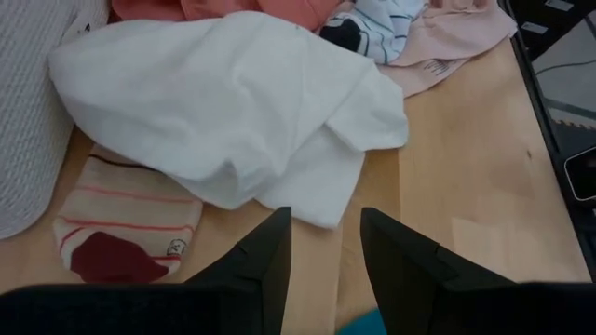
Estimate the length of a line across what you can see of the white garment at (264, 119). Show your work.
Real span ~ 19.2 cm
Edges: (86, 35), (362, 165)
Span in pixels = sqrt((362 - 86)**2 + (165 - 35)**2) = 305 px
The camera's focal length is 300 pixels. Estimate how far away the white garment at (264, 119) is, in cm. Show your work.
Distance from the camera = focal length * real span / span in pixels = 300 * 19.2 / 305 = 18.9 cm
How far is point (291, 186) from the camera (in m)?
0.197
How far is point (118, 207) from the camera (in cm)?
17.7
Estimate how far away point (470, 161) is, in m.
0.265
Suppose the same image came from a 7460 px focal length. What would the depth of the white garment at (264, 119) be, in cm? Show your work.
Distance from the camera = focal length * real span / span in pixels = 7460 * 19.2 / 305 = 469.6 cm
